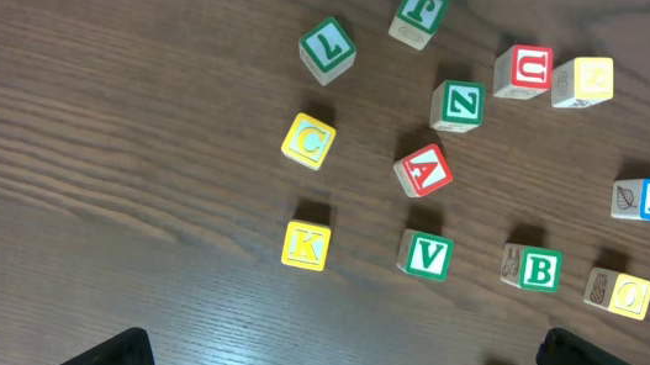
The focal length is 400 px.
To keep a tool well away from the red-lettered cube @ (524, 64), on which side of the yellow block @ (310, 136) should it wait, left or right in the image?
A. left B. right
A
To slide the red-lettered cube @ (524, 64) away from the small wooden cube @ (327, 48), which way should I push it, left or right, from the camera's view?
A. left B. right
B
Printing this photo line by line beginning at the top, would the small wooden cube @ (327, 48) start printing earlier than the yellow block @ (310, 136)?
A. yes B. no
A
